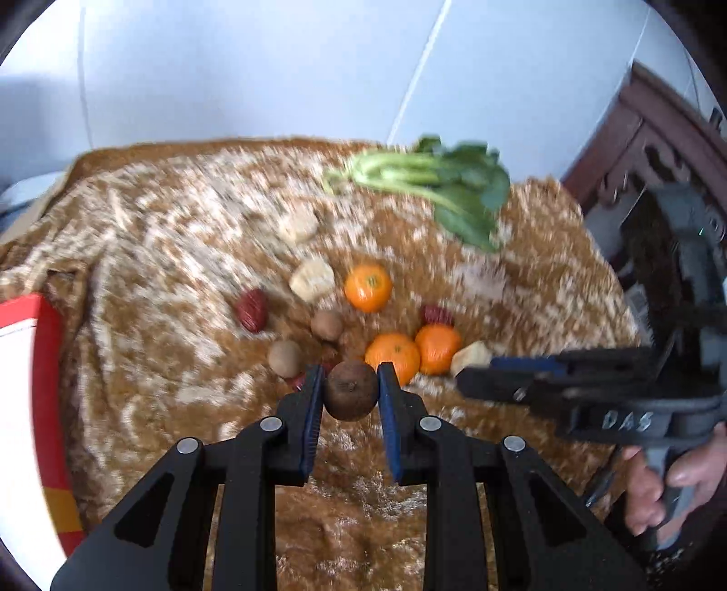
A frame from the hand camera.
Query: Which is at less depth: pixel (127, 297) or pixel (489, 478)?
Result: pixel (489, 478)
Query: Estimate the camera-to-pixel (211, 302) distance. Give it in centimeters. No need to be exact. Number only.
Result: 17
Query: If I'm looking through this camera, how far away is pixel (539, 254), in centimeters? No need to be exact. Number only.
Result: 30
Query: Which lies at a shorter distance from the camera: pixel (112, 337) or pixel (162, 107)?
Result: pixel (112, 337)
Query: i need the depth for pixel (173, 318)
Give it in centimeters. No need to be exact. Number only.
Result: 16
